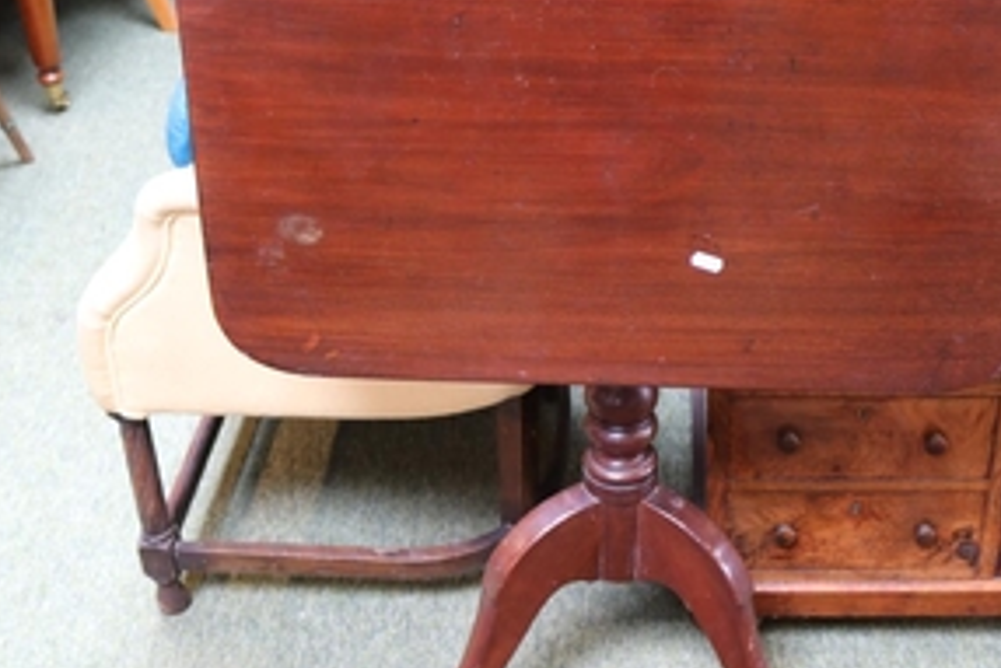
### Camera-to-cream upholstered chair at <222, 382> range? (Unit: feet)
Close to 8.5ft.

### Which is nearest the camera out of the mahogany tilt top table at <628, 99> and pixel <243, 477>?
Closer: the mahogany tilt top table at <628, 99>

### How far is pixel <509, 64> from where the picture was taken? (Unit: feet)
Depth: 6.8ft.

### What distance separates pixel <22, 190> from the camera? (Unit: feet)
Roughly 12.0ft.

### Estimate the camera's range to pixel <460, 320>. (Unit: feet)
Maybe 7.2ft.

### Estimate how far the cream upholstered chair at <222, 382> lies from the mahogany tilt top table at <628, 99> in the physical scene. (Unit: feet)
approx 2.4ft

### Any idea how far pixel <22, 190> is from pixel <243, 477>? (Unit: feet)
Around 3.0ft.

